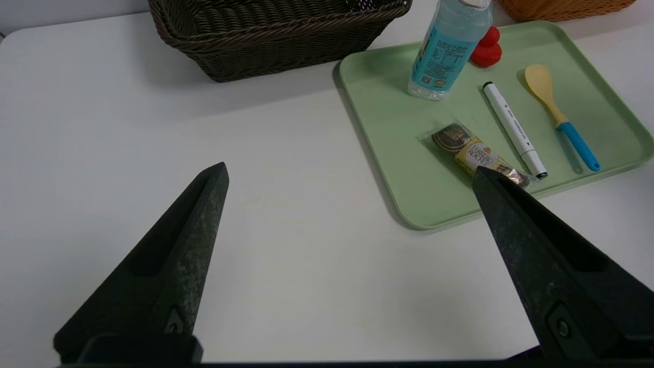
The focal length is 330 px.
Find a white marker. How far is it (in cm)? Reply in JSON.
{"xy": [525, 148], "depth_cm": 41.1}
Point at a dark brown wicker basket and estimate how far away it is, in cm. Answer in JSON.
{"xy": [246, 39], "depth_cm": 35.7}
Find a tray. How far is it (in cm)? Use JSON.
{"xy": [427, 183], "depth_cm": 39.7}
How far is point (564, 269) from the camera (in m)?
0.08
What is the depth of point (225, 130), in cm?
41.1
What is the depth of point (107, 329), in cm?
6.3
